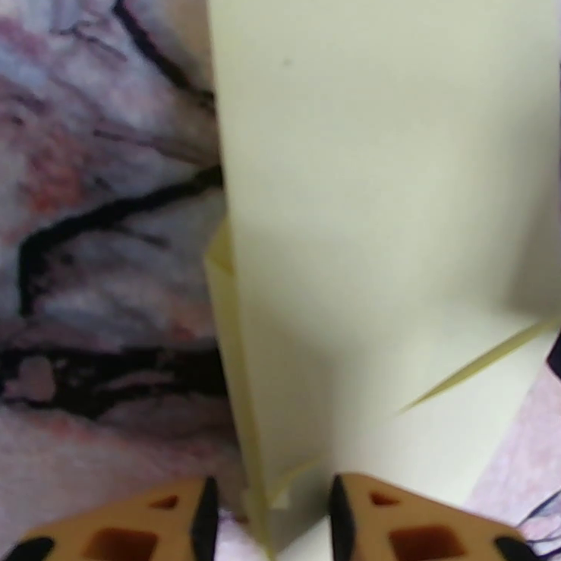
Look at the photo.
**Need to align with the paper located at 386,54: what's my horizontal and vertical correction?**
Right 2.7 centimeters, then up 7.3 centimeters.

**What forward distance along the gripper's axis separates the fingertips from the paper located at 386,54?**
3.3 centimeters.

